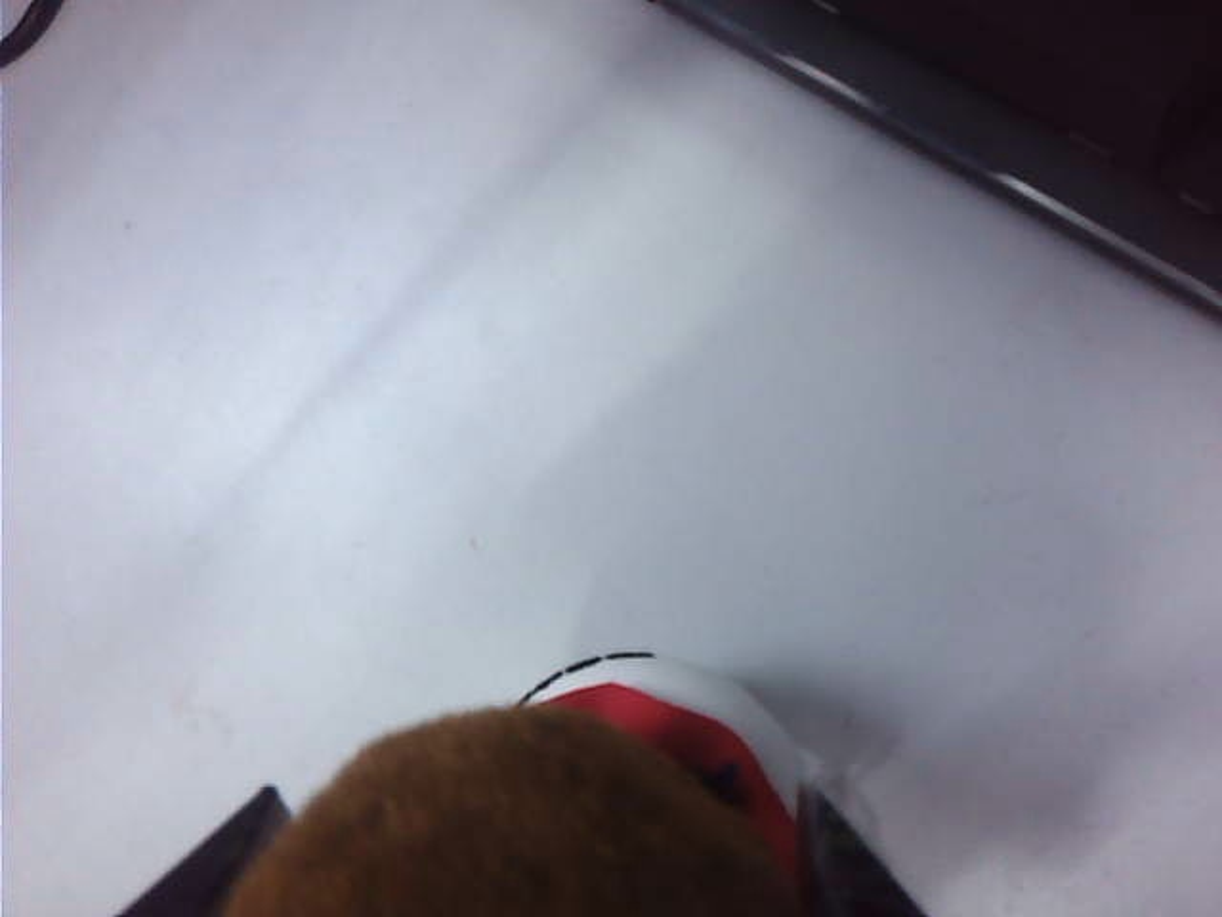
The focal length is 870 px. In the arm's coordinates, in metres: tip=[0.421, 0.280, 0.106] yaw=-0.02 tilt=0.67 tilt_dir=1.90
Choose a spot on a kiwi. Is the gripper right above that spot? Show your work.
Kiwi: pixel (518, 824)
Going straight down, the gripper lands at: (540, 793)
Offset right in the picture ≈ 0.007 m, after correcting for the viewing angle (in raw pixels, the point is left of the landing spot)
Offset up in the picture ≈ 0.004 m
Picture right, in the arm's axes = (cos(yaw), sin(yaw)) = (cos(-0.02), sin(-0.02)) = (1.000, -0.020)
Picture up, in the arm's axes = (-sin(yaw), cos(yaw)) = (0.020, 1.000)
Move = offset right · picture right + offset up · picture up = 0.007 · (1.000, -0.020) + 0.004 · (0.020, 1.000) = (0.007, 0.004) m
Goal = tip + move = (0.421, 0.280) + (0.007, 0.004) = (0.428, 0.284) m
Length of the move = √(0.007² + 0.004²) = 0.008 m
Lined up (within 0.02 m)? 0.008 < 0.02, so yes
